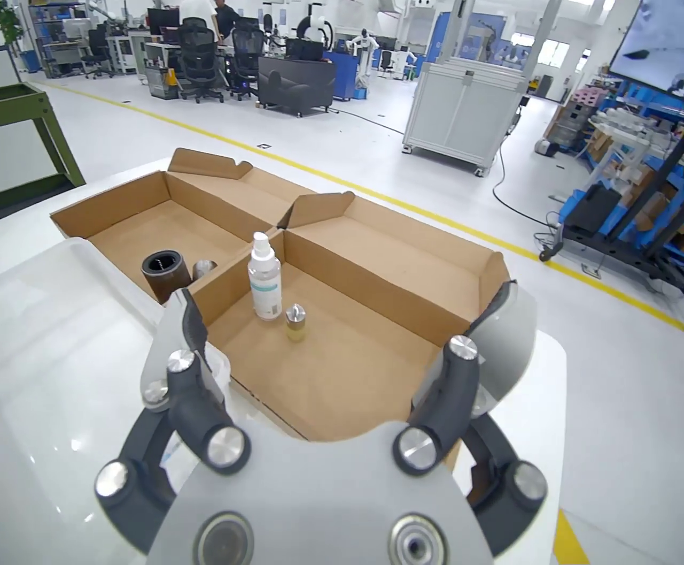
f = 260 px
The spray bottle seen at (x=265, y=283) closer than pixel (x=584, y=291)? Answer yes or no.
Yes.

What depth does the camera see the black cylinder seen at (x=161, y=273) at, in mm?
321

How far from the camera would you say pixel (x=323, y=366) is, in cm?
32.7

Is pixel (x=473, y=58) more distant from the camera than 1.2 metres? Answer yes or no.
Yes.

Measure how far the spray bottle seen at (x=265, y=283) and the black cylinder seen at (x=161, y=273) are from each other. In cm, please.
13.9

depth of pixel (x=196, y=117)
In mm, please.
2841

